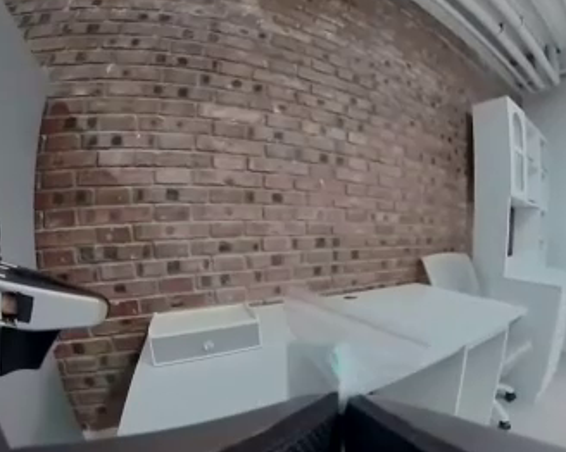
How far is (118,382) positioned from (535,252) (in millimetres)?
2707

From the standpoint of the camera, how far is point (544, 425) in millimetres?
686

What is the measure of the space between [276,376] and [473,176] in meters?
1.827

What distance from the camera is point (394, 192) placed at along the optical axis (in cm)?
122.5

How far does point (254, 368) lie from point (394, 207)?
3.377ft

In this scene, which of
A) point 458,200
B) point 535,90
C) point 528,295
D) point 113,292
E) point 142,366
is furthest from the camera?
point 535,90

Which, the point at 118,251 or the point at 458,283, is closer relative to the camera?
the point at 118,251

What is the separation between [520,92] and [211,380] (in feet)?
11.428

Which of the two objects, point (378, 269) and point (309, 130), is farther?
point (378, 269)

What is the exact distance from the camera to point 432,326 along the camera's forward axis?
0.650 meters

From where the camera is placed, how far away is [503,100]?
4.035ft

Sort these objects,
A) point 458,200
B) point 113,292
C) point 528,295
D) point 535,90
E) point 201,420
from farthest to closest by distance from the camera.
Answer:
1. point 535,90
2. point 458,200
3. point 528,295
4. point 113,292
5. point 201,420

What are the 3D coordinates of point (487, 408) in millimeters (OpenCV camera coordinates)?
(866, 787, 731)

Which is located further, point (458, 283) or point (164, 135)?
point (458, 283)

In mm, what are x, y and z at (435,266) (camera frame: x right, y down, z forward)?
(832, 207, 1251)

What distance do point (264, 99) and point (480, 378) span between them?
145.8 centimetres

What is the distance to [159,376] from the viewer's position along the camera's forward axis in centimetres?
47.4

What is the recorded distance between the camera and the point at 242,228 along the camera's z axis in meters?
0.957

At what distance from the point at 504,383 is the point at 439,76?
204.2 cm

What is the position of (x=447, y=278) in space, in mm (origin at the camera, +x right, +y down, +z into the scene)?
(907, 276, 1230)

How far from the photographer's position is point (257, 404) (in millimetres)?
380

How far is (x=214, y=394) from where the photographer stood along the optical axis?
1.365ft

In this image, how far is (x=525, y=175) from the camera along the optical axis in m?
1.270
